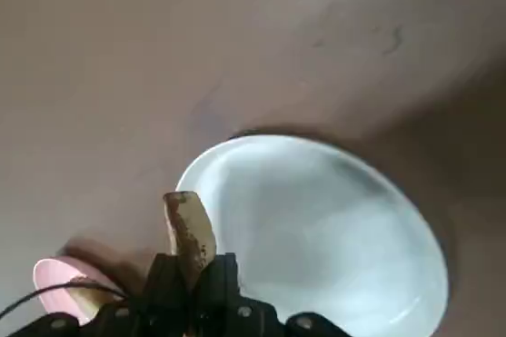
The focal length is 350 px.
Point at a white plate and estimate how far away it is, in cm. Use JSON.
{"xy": [327, 239], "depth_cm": 23.0}
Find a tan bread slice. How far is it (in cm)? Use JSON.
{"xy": [192, 237], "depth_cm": 14.1}
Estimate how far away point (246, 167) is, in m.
0.235
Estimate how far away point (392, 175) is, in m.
0.195
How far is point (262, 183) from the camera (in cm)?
23.6
